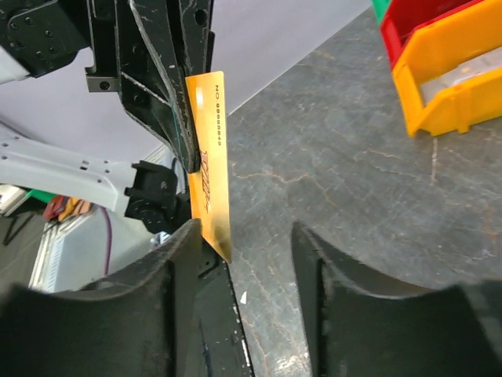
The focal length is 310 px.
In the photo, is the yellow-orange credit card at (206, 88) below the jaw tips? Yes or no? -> no
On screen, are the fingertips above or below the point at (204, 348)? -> above
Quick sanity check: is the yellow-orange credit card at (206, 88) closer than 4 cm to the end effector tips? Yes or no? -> no
